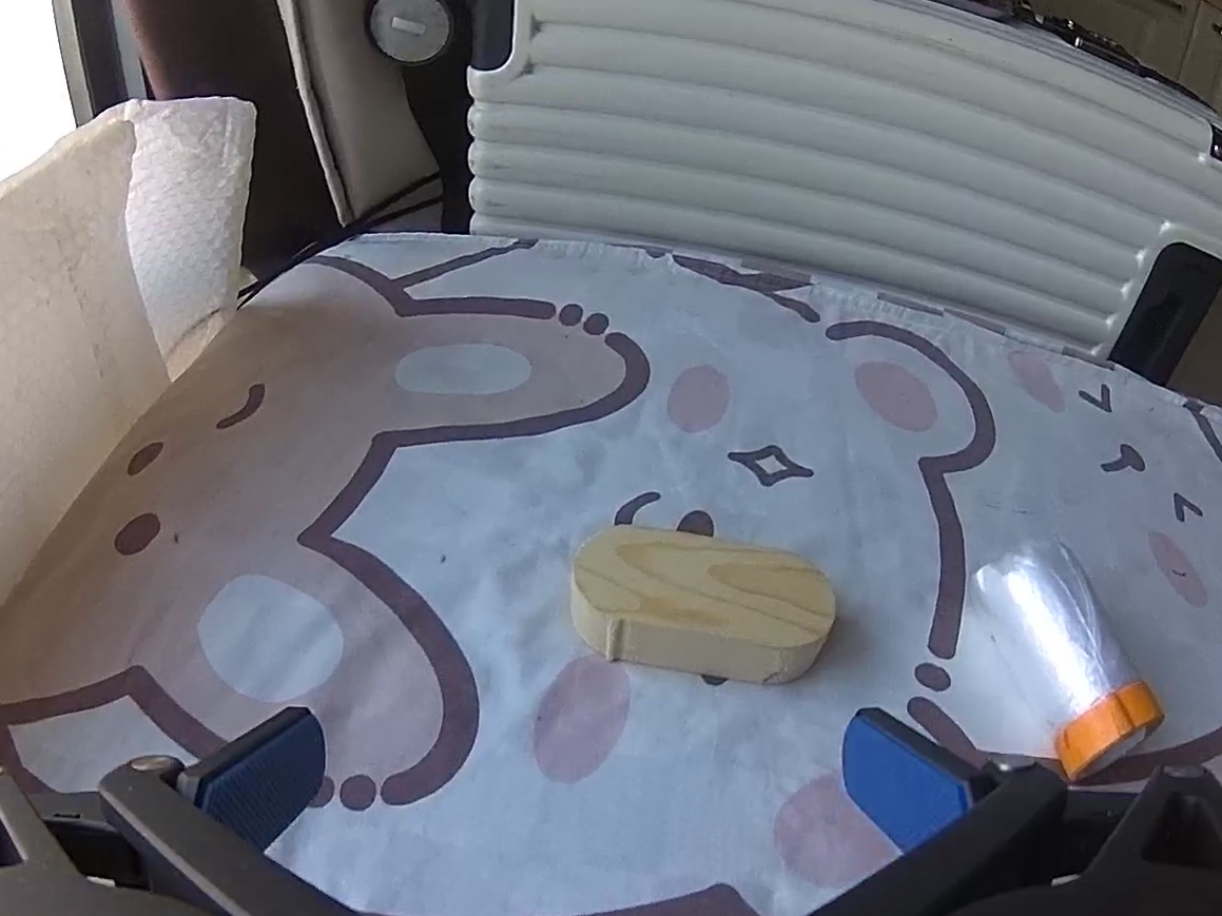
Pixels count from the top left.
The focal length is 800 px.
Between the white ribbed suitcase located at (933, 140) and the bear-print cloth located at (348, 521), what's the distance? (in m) About 0.352 meters
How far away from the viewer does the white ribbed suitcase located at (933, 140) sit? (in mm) About 354 millimeters
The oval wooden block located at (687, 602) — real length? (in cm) About 9.0 centimeters
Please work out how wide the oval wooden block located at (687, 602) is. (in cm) About 4.8 centimeters
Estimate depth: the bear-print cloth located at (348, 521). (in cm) About 31.3 centimeters
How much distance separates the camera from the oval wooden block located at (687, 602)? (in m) About 0.264 meters
